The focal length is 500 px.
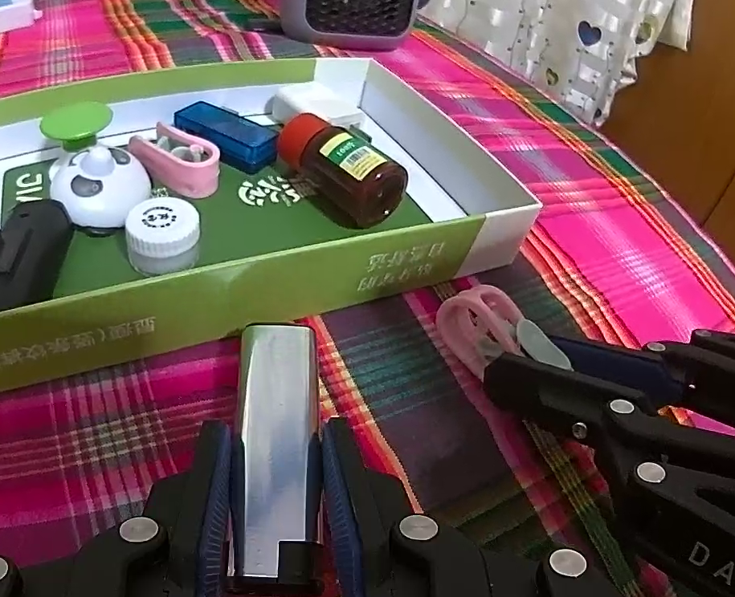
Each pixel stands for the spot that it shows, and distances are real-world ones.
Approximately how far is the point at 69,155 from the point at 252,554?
17.5cm

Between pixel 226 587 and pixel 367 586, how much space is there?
0.148ft

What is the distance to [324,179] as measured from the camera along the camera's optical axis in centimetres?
20.1

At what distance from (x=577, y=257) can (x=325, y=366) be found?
155 mm

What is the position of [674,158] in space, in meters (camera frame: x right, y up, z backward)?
(0.663, 0.288, -0.873)

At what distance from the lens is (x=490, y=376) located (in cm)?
15.0

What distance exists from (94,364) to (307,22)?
31.3 cm

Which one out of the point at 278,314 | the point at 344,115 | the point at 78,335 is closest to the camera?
the point at 78,335

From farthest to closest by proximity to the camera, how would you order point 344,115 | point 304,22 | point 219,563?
point 304,22, point 344,115, point 219,563

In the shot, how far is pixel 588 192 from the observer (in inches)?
11.90

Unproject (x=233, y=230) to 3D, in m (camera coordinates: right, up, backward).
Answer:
(-0.053, 0.028, -0.192)

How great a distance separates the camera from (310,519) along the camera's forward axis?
10.7 cm

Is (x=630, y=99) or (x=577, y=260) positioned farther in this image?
(x=630, y=99)

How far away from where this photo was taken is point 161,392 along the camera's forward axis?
14.0 cm

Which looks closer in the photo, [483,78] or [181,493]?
[181,493]

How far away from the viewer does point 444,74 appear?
0.39 metres

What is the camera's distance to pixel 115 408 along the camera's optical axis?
13.2 centimetres

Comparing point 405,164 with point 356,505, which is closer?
point 356,505

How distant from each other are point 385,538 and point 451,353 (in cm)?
10.8

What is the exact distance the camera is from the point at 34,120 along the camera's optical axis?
0.19 meters

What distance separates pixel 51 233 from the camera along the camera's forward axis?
0.471 feet

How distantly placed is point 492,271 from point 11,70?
0.34 meters

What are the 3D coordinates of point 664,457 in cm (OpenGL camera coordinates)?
(7.3, -3.6, -9.8)
